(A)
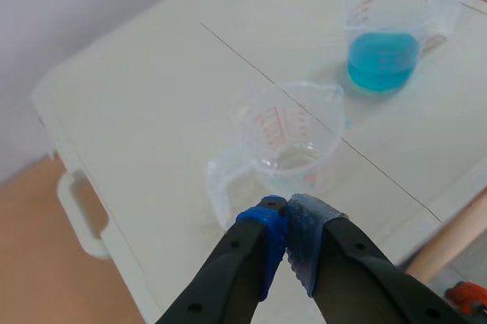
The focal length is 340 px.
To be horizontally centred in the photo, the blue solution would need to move left.
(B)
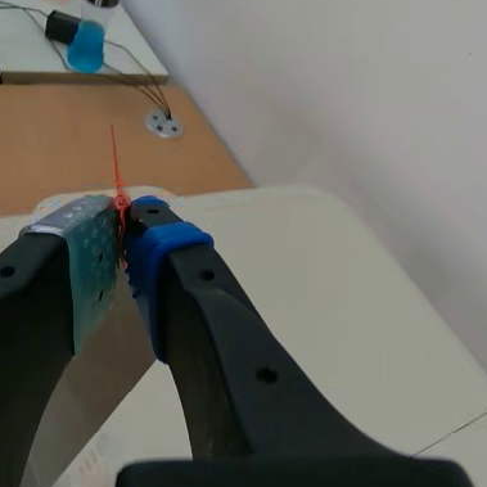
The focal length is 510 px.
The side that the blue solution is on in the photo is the left.
